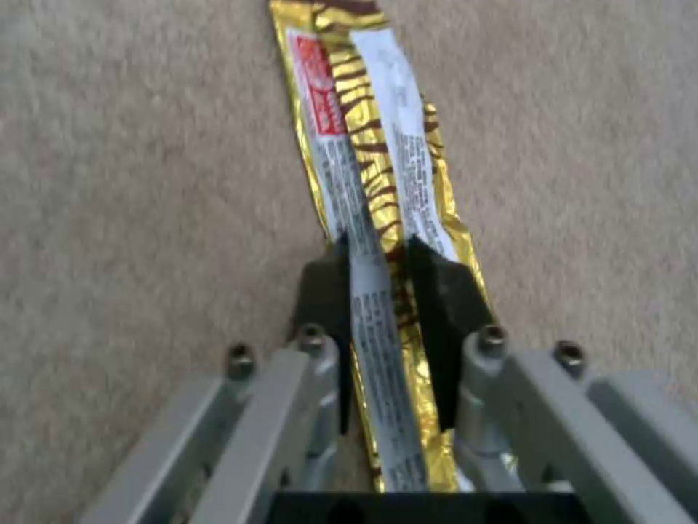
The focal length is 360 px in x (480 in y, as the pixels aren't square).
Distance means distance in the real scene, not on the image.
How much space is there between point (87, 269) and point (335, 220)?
0.070 m

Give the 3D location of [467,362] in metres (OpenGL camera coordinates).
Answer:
(0.028, -0.018, -0.084)

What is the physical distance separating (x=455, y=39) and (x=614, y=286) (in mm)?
127

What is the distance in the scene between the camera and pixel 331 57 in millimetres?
128

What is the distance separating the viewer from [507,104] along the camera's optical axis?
6.89 inches

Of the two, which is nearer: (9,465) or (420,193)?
(9,465)

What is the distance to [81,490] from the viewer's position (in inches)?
3.10

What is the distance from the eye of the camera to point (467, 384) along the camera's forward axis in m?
0.086

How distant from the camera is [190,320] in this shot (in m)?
0.097

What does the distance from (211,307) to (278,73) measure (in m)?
0.067

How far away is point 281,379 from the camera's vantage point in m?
0.071

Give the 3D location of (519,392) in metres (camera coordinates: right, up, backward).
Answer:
(0.036, -0.020, -0.074)

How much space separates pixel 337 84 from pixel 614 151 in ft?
0.620

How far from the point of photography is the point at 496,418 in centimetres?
8.4

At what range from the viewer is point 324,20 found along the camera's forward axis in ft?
0.424

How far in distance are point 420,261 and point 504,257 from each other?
2.27 inches

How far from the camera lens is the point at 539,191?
172 mm

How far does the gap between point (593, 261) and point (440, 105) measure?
10.3 cm

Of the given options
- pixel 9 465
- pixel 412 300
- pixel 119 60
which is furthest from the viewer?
pixel 412 300

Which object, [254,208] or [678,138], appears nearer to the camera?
[254,208]

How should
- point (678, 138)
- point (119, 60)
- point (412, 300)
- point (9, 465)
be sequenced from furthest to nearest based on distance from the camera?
point (678, 138), point (412, 300), point (119, 60), point (9, 465)

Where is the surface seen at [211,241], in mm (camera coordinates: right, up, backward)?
(-40, 5, -104)

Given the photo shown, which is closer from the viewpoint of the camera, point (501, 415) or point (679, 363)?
point (501, 415)
